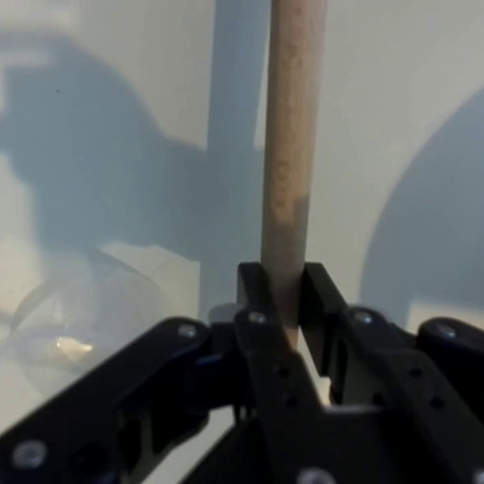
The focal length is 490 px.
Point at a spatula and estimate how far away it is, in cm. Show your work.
Position in the image: (290, 121)
Opposite edges: (264, 170), (312, 172)
Size in pixels = √((312 - 264)² + (172 - 170)²) = 48 px
Real size ≈ 1.4 cm
Depth = focal length × real size / size in pixels = 490 × 1.4 / 48 = 14.3 cm
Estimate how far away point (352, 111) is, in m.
0.181
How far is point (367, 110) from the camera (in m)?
0.181
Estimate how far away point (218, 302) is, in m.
0.212
